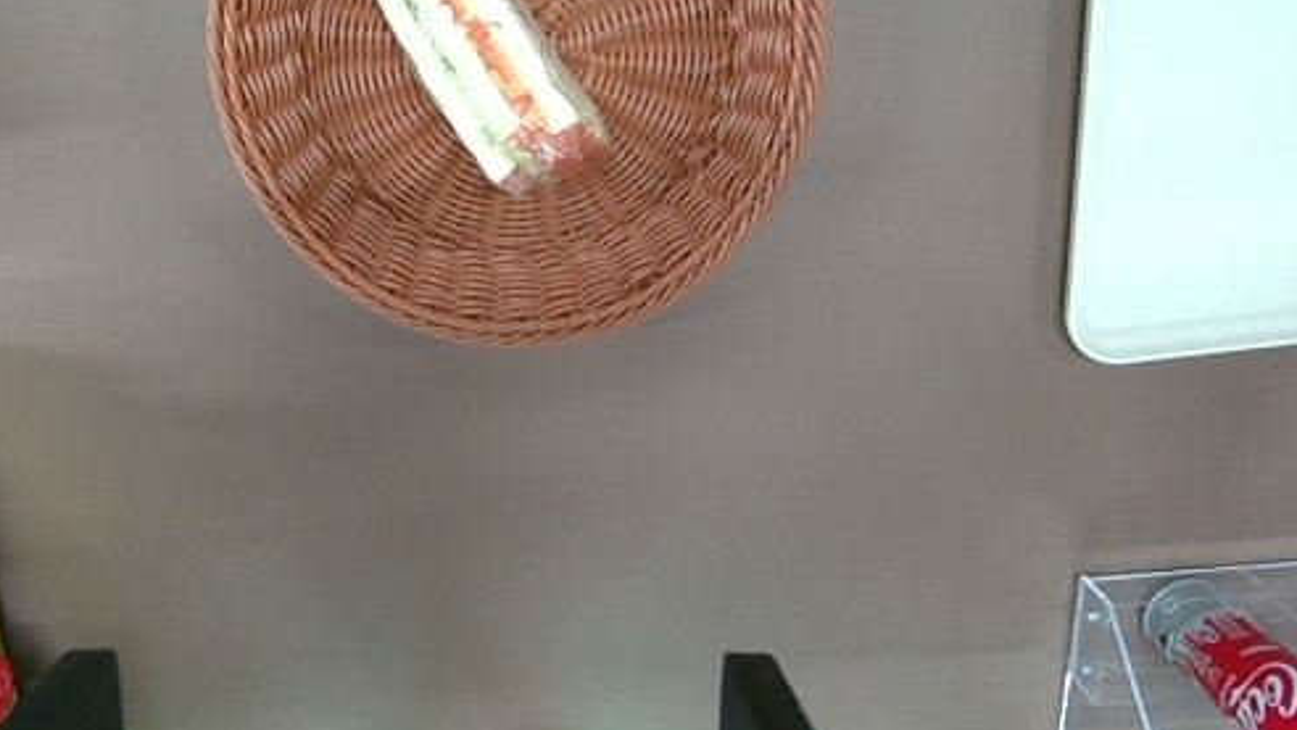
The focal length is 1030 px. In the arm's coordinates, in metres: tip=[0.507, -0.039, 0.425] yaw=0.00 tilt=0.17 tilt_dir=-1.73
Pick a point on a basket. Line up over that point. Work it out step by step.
Basket: pixel (288, 146)
Spot straight below the gripper: (497, 189)
Gap right in the image ≈ -0.106 m
Gap up in the image ≈ 0.029 m
Image right, in the arm's axes = (cos(yaw), sin(yaw)) = (cos(0.00), sin(0.00)) = (1.000, 0.000)
Image up, in the arm's axes = (-sin(yaw), cos(yaw)) = (0.000, 1.000)
Move = gap right × image right + gap up × image up = -0.106 × (1.000, 0.000) + 0.029 × (0.000, 1.000) = (-0.106, 0.029) m
New position = tip + move = (0.507, -0.039) + (-0.106, 0.029) = (0.401, -0.010) m
Length of the move = √((-0.106)² + 0.029²) = 0.110 m
Already lined up (within 0.02 m)? 0.110 ≥ 0.02, so no
